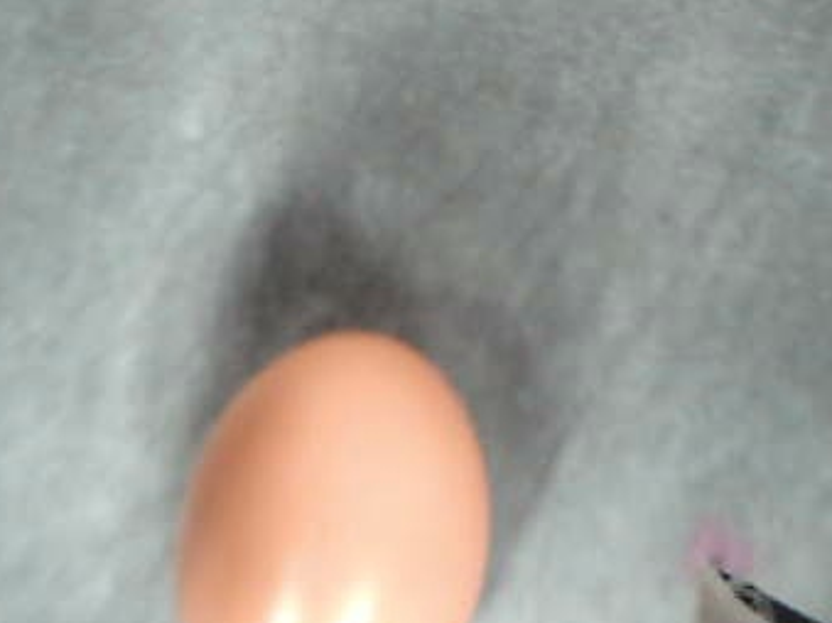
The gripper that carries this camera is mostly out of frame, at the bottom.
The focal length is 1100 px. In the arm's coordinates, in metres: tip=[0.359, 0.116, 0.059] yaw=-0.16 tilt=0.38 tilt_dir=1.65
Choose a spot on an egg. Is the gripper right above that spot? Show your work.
Egg: pixel (337, 543)
Where the gripper would land: (348, 577)
Gap right in the image ≈ -0.002 m
Gap up in the image ≈ 0.005 m
Image right, in the arm's axes = (cos(yaw), sin(yaw)) = (cos(-0.16), sin(-0.16)) = (0.987, -0.159)
Image up, in the arm's axes = (-sin(yaw), cos(yaw)) = (0.159, 0.987)
Move = gap right × image right + gap up × image up = -0.002 × (0.987, -0.159) + 0.005 × (0.159, 0.987) = (-0.001, 0.005) m
New position = tip + move = (0.359, 0.116) + (-0.001, 0.005) = (0.358, 0.121) m
Distance to move = √((-0.001)² + 0.005²) = 0.005 m
Lined up (within 0.02 m)? 0.005 < 0.02, so yes
